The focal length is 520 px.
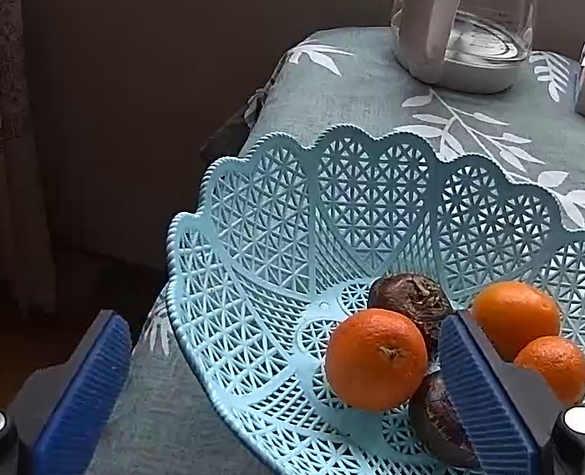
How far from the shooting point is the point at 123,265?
116.9 centimetres

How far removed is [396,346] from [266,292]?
0.069 meters

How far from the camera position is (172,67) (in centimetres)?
81.8

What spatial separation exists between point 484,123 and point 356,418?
30.2 cm

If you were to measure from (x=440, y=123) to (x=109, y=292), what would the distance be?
945 millimetres

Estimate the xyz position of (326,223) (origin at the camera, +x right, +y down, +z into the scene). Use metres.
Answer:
(0.017, -0.007, 0.261)

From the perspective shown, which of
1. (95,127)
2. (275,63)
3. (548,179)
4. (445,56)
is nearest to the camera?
(548,179)

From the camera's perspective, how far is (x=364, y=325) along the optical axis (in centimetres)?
18.7

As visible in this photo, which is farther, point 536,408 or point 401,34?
point 401,34

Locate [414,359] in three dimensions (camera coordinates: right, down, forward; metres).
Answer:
(0.045, 0.045, 0.183)

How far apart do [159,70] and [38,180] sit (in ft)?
1.079

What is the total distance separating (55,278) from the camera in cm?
106.0

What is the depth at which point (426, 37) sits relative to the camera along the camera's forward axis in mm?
411

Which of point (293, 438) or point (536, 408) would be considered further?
point (293, 438)

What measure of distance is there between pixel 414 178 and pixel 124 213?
0.874 m

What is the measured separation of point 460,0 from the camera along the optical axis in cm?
41.4

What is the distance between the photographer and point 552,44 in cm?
66.3

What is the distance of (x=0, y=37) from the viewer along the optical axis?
711 millimetres

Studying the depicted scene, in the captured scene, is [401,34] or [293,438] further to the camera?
[401,34]

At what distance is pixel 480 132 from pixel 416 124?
0.057 metres

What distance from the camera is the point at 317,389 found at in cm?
20.5

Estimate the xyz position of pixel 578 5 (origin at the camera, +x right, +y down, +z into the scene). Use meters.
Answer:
(0.427, -0.330, 0.617)

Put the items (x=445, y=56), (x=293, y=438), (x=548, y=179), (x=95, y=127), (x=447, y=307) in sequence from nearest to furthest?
(x=293, y=438) → (x=447, y=307) → (x=548, y=179) → (x=445, y=56) → (x=95, y=127)
